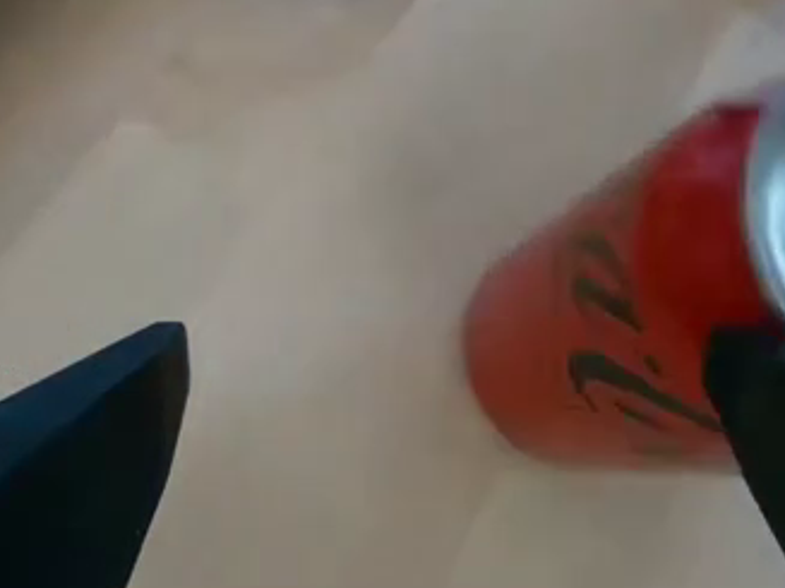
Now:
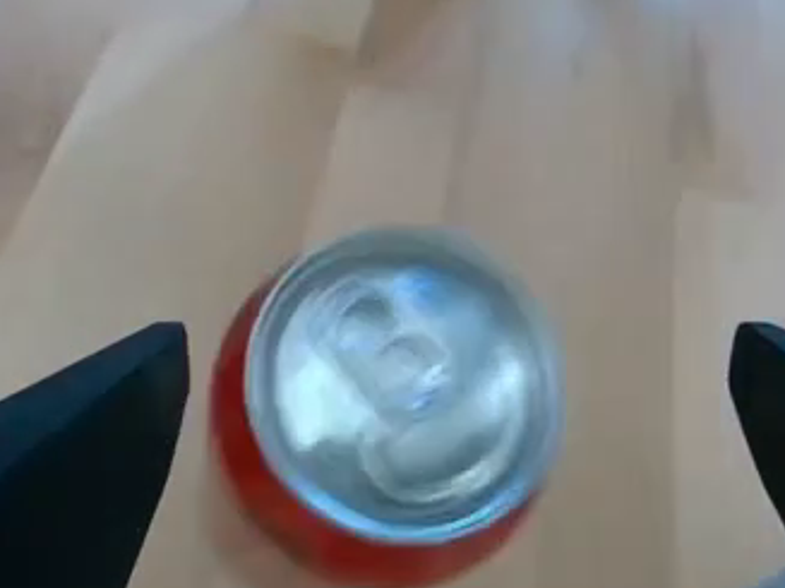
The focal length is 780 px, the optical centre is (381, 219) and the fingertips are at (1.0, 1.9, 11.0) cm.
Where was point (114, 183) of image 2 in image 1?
[476, 41]
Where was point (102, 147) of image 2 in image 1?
[470, 1]
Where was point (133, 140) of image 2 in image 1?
[502, 2]
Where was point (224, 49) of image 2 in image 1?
out of view
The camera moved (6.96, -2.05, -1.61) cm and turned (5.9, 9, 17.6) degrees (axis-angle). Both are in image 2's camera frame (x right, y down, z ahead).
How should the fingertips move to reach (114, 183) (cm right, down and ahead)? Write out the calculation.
In image 1: (476, 41)
Lens distortion: small
With the camera's turn undone = (476, 41) rotated by (-5.9, -9, -17.6) degrees = (309, 122)
Disparity in x = 309 - 114 = 195 px
Pixels from centre = 309 - 381 = -72 px
Depth = (focal length * move right - pixels from centre * move ahead) / disparity = (780 * 6.96 - (-72) * (-1.61)) / 195 = (5428.8 - 115.92) / 195 = 5312.88 / 195 = 27.2 cm
Right of the camera = (x - centre x) * depth / focal length = (114 - 381) * 27.2 / 780 = -9.3 cm
Down from the camera = (y - centre y) * depth / focal length = (183 - 219) * 27.2 / 780 = -1.3 cm
Offset = (right, down, depth) - fingertips = (-9.3, -1.3, 27.2) - (1.0, 1.9, 11.0) = (-10.3, -3.2, 16.2) cm
Would the fingertips close on that exact spot? no
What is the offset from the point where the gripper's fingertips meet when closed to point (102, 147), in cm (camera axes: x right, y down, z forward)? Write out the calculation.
In image 1: (470, 1)
Lens distortion: small
With the camera's turn undone = (470, 1) rotated by (-5.9, -9, -17.6) degrees = (292, 87)
Disparity in x = 292 - 102 = 190 px
Pixels from centre = 292 - 381 = -89 px
Depth = (focal length * move right - pixels from centre * move ahead) / disparity = (780 * 6.96 - (-89) * (-1.61)) / 190 = (5428.8 - 143.29) / 190 = 5285.51 / 190 = 27.8 cm
Right of the camera = (x - centre x) * depth / focal length = (102 - 381) * 27.8 / 780 = -9.9 cm
Down from the camera = (y - centre y) * depth / focal length = (147 - 219) * 27.8 / 780 = -2.6 cm
Offset = (right, down, depth) - fingertips = (-9.9, -2.6, 27.8) - (1.0, 1.9, 11.0) = (-10.9, -4.5, 16.8) cm
Would the fingertips close on that exact spot? no
